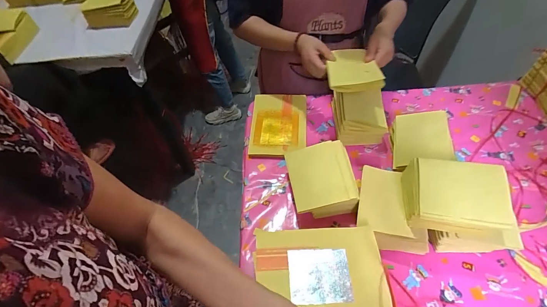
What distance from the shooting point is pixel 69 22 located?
123.0cm

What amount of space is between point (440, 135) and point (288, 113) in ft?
1.332

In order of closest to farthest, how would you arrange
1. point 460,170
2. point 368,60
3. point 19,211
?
1. point 19,211
2. point 460,170
3. point 368,60

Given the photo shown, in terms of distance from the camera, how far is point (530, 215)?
63.5cm

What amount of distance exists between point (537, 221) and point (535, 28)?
1.227 meters

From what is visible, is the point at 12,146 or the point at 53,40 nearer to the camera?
the point at 12,146

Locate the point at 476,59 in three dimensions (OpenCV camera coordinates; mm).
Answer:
(1125, -522, 1561)

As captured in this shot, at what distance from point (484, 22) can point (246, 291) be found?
1.712 meters

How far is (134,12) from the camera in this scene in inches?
42.98

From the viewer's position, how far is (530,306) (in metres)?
0.541

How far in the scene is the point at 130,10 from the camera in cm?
107.5

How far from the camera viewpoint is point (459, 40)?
1477 millimetres

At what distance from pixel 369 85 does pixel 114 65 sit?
89.4cm

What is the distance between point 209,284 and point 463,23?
1.671 meters

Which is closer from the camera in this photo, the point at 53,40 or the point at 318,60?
the point at 318,60

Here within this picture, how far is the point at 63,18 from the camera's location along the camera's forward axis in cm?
121.8

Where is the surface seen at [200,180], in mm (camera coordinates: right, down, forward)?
(-434, 161, 1673)

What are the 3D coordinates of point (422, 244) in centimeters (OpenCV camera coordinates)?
(29.1, 17.8, 55.1)

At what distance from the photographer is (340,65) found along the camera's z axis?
0.703 m

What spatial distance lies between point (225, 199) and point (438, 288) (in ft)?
3.934

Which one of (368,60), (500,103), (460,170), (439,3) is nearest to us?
(460,170)

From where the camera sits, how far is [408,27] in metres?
1.326

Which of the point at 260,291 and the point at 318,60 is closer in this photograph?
the point at 260,291
